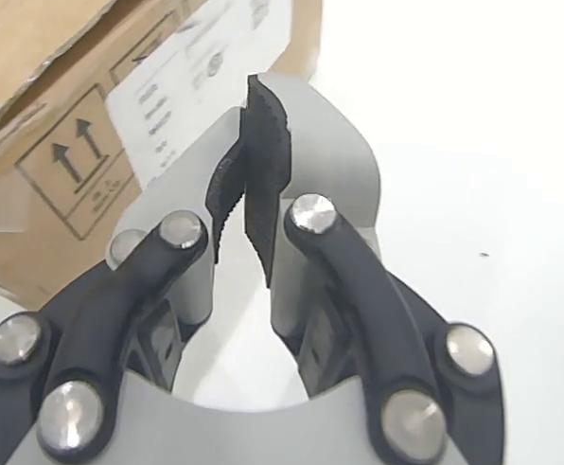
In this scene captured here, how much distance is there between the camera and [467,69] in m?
0.328

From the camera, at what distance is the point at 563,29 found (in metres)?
0.345

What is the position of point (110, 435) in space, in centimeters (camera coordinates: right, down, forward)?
(-2.3, 2.7, 6.5)

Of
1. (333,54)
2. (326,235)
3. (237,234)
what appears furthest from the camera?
(333,54)

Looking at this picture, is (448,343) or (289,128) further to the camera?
(289,128)

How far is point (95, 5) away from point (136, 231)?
3.25 inches

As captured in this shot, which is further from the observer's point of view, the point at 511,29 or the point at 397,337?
the point at 511,29

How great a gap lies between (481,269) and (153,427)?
0.236 meters

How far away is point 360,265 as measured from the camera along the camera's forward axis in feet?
0.274

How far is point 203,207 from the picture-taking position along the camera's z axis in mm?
97

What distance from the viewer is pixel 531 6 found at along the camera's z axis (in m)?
0.357

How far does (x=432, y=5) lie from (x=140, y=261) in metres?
0.368

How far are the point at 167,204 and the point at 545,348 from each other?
0.227 metres

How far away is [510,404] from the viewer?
0.241 metres

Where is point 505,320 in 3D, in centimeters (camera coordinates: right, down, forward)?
(11.3, 4.6, 25.6)

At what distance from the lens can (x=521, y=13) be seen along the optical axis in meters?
0.354

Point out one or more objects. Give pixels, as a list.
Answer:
- white label [203, 56]

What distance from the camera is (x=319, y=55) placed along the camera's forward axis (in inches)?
11.94
